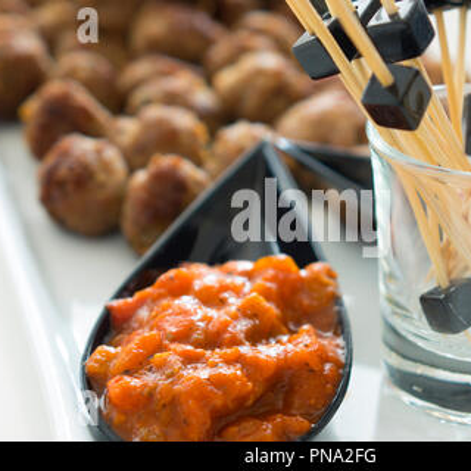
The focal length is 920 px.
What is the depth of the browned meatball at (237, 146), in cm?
29.5
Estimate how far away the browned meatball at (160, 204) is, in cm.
26.9
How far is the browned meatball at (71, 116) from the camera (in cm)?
31.5
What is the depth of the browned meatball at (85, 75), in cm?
35.4
